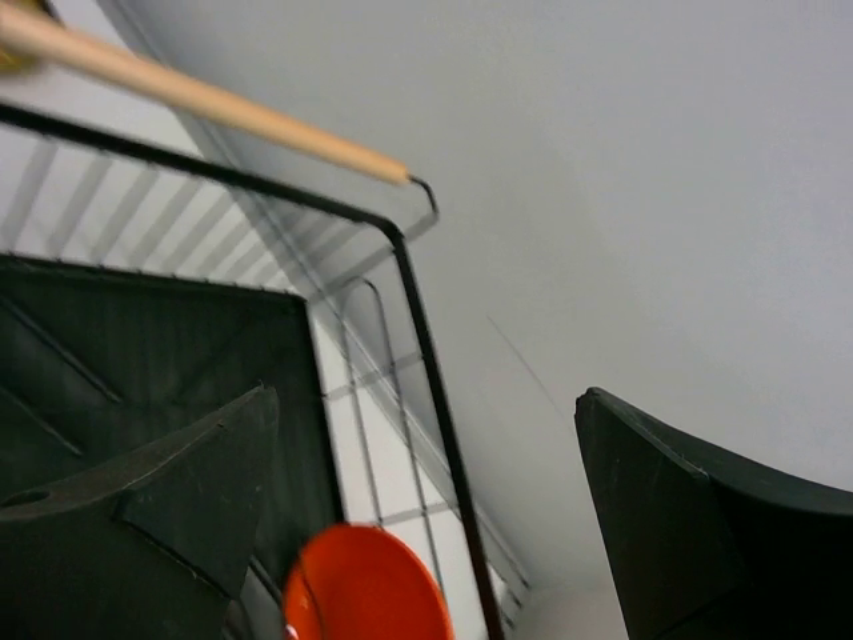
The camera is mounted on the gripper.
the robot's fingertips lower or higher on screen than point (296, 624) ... higher
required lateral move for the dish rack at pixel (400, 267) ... left
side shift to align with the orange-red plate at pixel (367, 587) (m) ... 0.049 left
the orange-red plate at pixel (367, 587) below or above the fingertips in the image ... below
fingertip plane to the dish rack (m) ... 0.242
